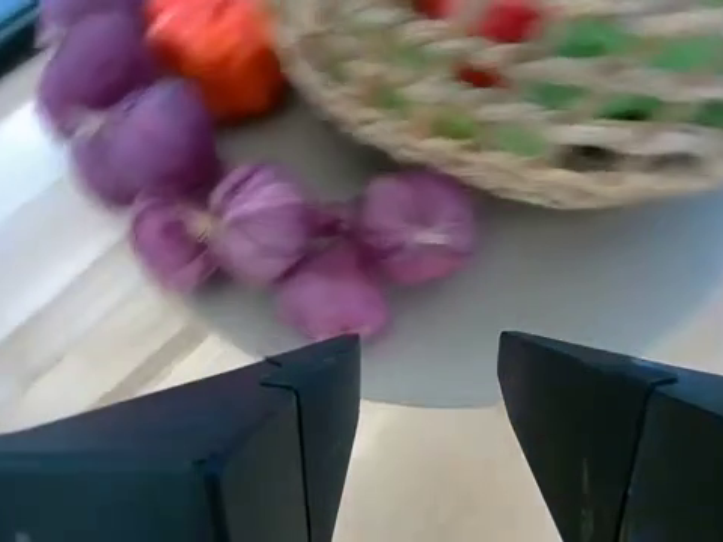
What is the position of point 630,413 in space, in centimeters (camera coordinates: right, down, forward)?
(3.7, 2.0, 6.5)

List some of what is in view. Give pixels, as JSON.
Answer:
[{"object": "basket", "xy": [603, 167]}]

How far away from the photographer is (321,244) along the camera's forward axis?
0.680 ft

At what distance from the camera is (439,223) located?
198 mm

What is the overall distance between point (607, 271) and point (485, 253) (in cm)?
6.2

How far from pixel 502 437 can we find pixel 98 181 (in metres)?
0.224

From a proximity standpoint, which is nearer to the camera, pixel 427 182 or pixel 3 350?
pixel 427 182

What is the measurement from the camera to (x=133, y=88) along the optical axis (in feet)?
0.828

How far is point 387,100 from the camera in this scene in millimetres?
172

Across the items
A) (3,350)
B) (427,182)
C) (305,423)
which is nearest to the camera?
(305,423)

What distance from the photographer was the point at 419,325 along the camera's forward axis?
23.8cm

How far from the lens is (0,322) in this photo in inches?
10.24

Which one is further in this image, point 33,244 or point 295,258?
point 33,244

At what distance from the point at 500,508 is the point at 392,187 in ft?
0.473

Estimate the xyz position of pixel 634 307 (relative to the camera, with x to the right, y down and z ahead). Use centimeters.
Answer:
(13.4, 1.8, 23.3)

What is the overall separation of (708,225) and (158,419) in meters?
0.285

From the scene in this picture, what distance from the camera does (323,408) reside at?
0.235 feet

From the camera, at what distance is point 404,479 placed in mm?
213
